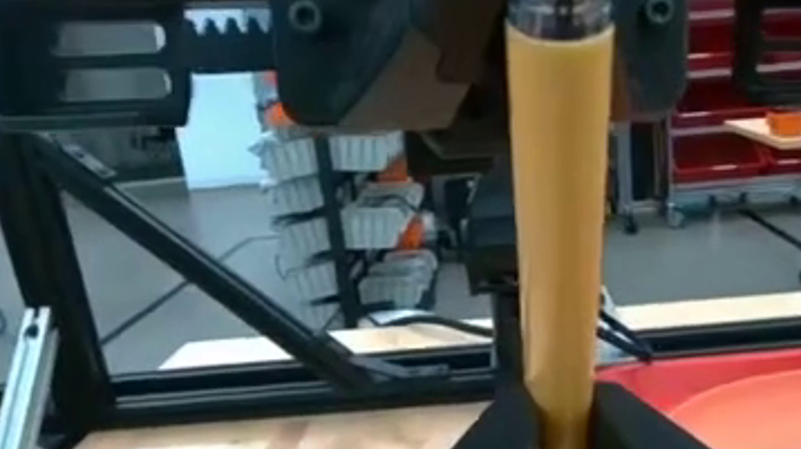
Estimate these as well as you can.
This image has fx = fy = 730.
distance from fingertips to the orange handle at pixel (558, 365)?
0.8 inches.
